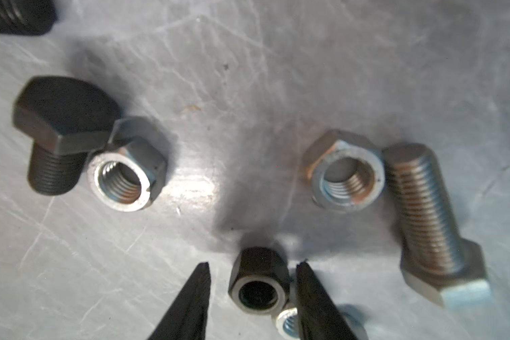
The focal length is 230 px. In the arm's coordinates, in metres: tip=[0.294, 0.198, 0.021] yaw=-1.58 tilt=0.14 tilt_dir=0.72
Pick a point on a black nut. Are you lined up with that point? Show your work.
Black nut: at (258, 286)
Spot straight below the gripper: (255, 276)
Offset right in the image: about 0.001 m
Offset up in the image: about -0.008 m
Image right, in the arm's axes = (cos(yaw), sin(yaw)) = (cos(-1.58), sin(-1.58)) = (-0.009, -1.000)
Image up, in the arm's axes = (-sin(yaw), cos(yaw)) = (1.000, -0.009)
Move = offset right * image right + offset up * image up = 0.001 * (-0.009, -1.000) + (-0.008) * (1.000, -0.009) = (-0.008, -0.001) m
New position = tip + move = (0.294, 0.198) + (-0.008, -0.001) = (0.286, 0.197) m
Distance to move = sqrt((-0.008)^2 + (-0.001)^2) = 0.008 m
Lined up (within 0.02 m)? 0.008 < 0.02, so yes
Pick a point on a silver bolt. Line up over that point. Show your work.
Silver bolt: at (442, 259)
Spot straight below the gripper: (255, 276)
Offset right in the image: about 0.064 m
Offset up in the image: about 0.021 m
Image right, in the arm's axes = (cos(yaw), sin(yaw)) = (cos(-1.58), sin(-1.58)) = (-0.009, -1.000)
Image up, in the arm's axes = (-sin(yaw), cos(yaw)) = (1.000, -0.009)
Move = offset right * image right + offset up * image up = 0.064 * (-0.009, -1.000) + 0.021 * (1.000, -0.009) = (0.020, -0.064) m
New position = tip + move = (0.294, 0.198) + (0.020, -0.064) = (0.314, 0.134) m
Distance to move = sqrt(0.020^2 + (-0.064)^2) = 0.067 m
Lined up already (within 0.02 m)? 0.067 >= 0.02, so no
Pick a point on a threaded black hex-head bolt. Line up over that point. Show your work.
Threaded black hex-head bolt: at (65, 112)
Spot straight below the gripper: (255, 276)
Offset right in the image: about -0.056 m
Offset up in the image: about 0.065 m
Image right, in the arm's axes = (cos(yaw), sin(yaw)) = (cos(-1.58), sin(-1.58)) = (-0.009, -1.000)
Image up, in the arm's axes = (-sin(yaw), cos(yaw)) = (1.000, -0.009)
Move = offset right * image right + offset up * image up = -0.056 * (-0.009, -1.000) + 0.065 * (1.000, -0.009) = (0.066, 0.055) m
New position = tip + move = (0.294, 0.198) + (0.066, 0.055) = (0.360, 0.253) m
Distance to move = sqrt(0.066^2 + 0.055^2) = 0.086 m
Lined up already (within 0.02 m)? 0.086 >= 0.02, so no
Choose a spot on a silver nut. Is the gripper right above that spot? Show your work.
Silver nut: at (126, 189)
Spot straight below the gripper: (255, 276)
Offset right in the image: about -0.051 m
Offset up in the image: about 0.034 m
Image right, in the arm's axes = (cos(yaw), sin(yaw)) = (cos(-1.58), sin(-1.58)) = (-0.009, -1.000)
Image up, in the arm's axes = (-sin(yaw), cos(yaw)) = (1.000, -0.009)
Move = offset right * image right + offset up * image up = -0.051 * (-0.009, -1.000) + 0.034 * (1.000, -0.009) = (0.034, 0.051) m
New position = tip + move = (0.294, 0.198) + (0.034, 0.051) = (0.328, 0.249) m
Distance to move = sqrt(0.034^2 + 0.051^2) = 0.061 m
Lined up (within 0.02 m)? 0.061 >= 0.02, so no
